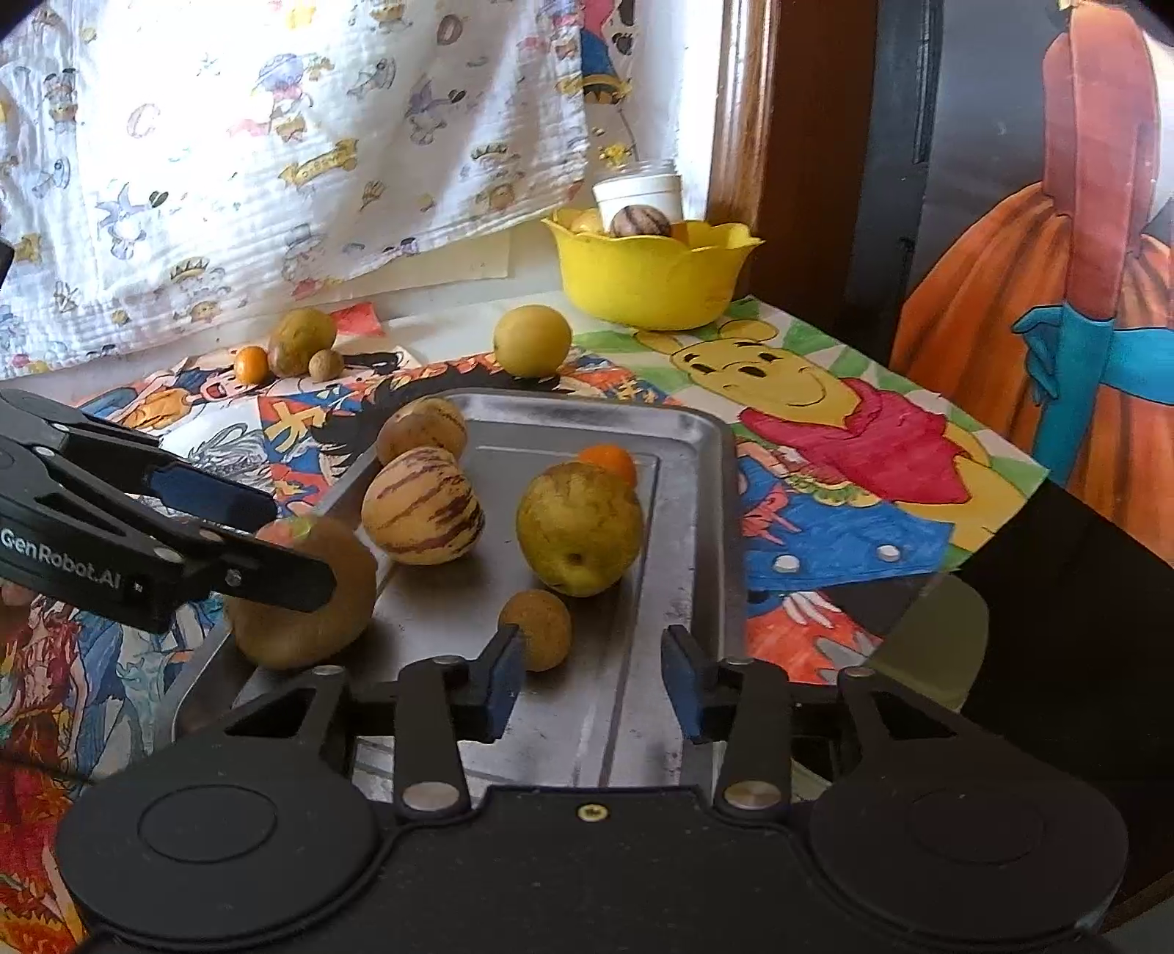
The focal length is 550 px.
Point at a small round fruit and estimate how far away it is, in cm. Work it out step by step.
Position in the image: (540, 614)
Endpoints: (517, 592), (561, 662)
Size in pixels = sqrt((561 - 517)^2 + (662 - 592)^2) = 83 px
Actual size ≈ 2.9 cm
Distance from the camera = focal length * actual size / size in pixels = 550 * 2.9 / 83 = 19.2 cm
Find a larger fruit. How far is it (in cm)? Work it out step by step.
Position in the image: (580, 521)
Endpoints: (546, 470), (614, 583)
Size in pixels = sqrt((614 - 546)^2 + (583 - 470)^2) = 132 px
Actual size ≈ 5.0 cm
Distance from the camera = focal length * actual size / size in pixels = 550 * 5.0 / 132 = 20.8 cm
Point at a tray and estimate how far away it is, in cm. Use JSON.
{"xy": [593, 720], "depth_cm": 17.7}
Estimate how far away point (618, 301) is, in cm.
46.8
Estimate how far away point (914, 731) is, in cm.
7.0
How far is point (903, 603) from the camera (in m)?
0.208
